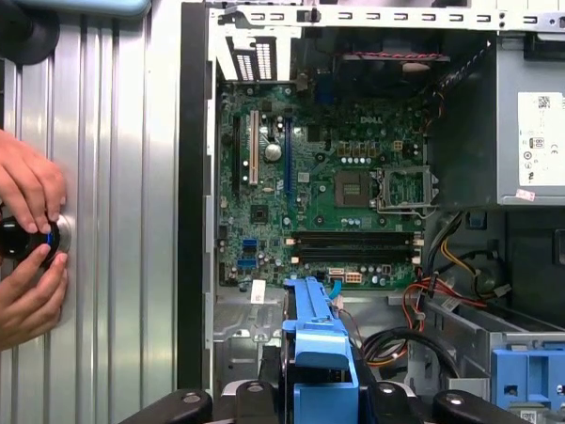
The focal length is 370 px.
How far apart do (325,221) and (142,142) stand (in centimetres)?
24.6

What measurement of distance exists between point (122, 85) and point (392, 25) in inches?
13.15

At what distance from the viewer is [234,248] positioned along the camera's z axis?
440 mm

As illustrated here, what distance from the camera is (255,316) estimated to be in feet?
1.236

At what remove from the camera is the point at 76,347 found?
1.498 ft

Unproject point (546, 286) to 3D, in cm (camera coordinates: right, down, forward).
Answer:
(27.4, 7.7, 37.5)

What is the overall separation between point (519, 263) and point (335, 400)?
40.1 centimetres

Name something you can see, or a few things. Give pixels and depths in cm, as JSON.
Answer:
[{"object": "control knob", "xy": [21, 237], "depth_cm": 41.3}]

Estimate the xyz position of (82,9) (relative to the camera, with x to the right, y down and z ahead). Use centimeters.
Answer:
(-23.4, -23.7, 44.0)

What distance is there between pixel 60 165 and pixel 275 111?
10.83 inches

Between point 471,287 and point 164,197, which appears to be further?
point 164,197

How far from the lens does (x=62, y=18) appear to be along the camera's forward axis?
1.532 feet

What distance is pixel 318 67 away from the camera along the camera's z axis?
397 mm

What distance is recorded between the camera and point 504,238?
44.9 cm

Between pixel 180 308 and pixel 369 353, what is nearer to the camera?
pixel 180 308

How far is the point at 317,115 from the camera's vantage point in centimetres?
44.7

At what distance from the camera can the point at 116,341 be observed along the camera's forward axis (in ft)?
1.498

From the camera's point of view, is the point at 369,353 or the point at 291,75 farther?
the point at 291,75
